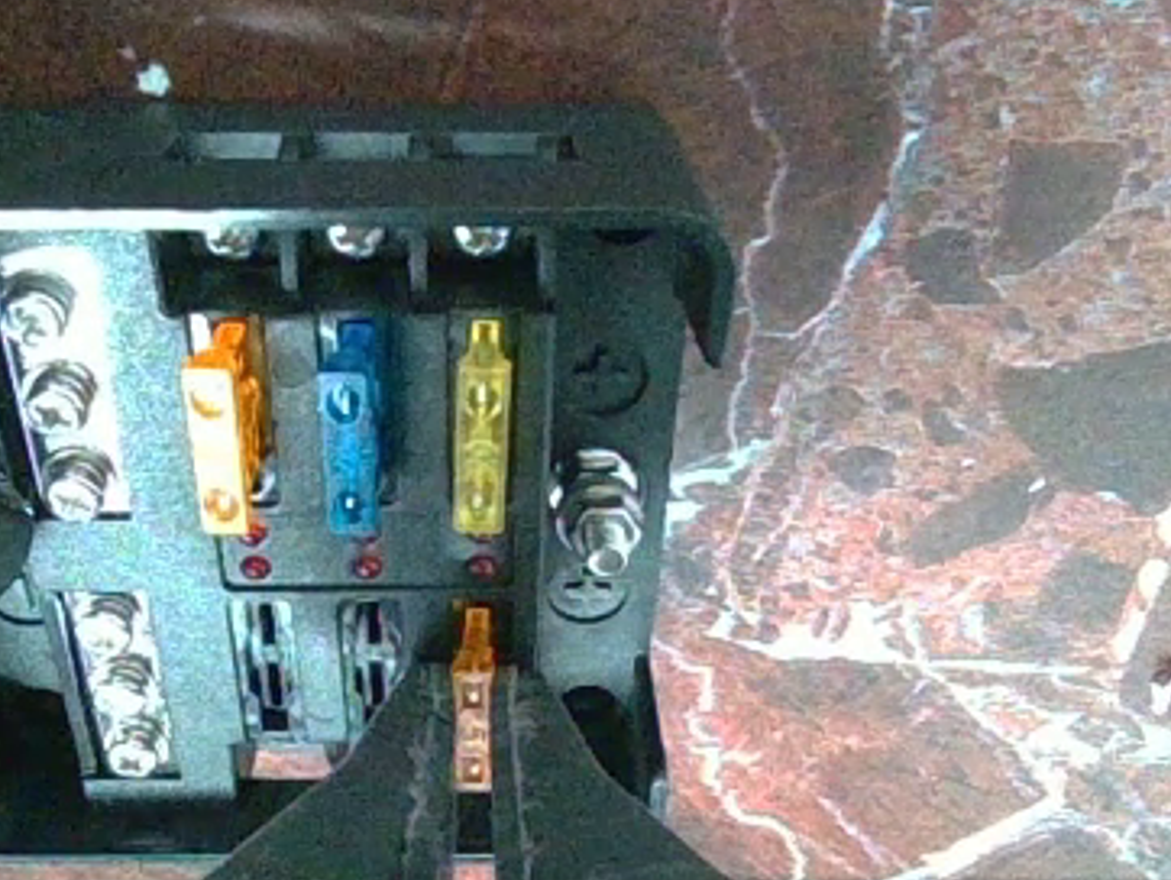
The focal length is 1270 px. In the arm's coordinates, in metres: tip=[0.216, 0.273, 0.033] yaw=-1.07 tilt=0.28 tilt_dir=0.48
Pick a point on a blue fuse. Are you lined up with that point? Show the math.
Blue fuse: pixel (354, 376)
Going straight down, the gripper lands at: (438, 688)
Gap right in the image ≈ -0.006 m
Gap up in the image ≈ 0.043 m
Image right, in the arm's axes = (cos(yaw), sin(yaw)) = (cos(-1.07), sin(-1.07)) = (0.480, -0.877)
Image up, in the arm's axes = (-sin(yaw), cos(yaw)) = (0.877, 0.480)
Move = gap right · image right + gap up · image up = -0.006 · (0.480, -0.877) + 0.043 · (0.877, 0.480) = (0.035, 0.026) m
Target = tip + move = (0.216, 0.273) + (0.035, 0.026) = (0.251, 0.299) m
Length of the move = √(0.035² + 0.026²) = 0.044 m
Lined up (within 0.02 m)? 0.044 ≥ 0.02, so no
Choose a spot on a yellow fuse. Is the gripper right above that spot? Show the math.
Yellow fuse: pixel (483, 370)
Going straight down, the gripper lands at: (438, 688)
Gap right in the image ≈ 0.006 m
Gap up in the image ≈ 0.042 m
Image right, in the arm's axes = (cos(yaw), sin(yaw)) = (cos(-1.07), sin(-1.07)) = (0.480, -0.877)
Image up, in the arm's axes = (-sin(yaw), cos(yaw)) = (0.877, 0.480)
Move = gap right · image right + gap up · image up = 0.006 · (0.480, -0.877) + 0.042 · (0.877, 0.480) = (0.040, 0.015) m
Target = tip + move = (0.216, 0.273) + (0.040, 0.015) = (0.256, 0.288) m
Length of the move = √(0.040² + 0.015²) = 0.043 m
Lined up (within 0.02 m)? 0.043 ≥ 0.02, so no
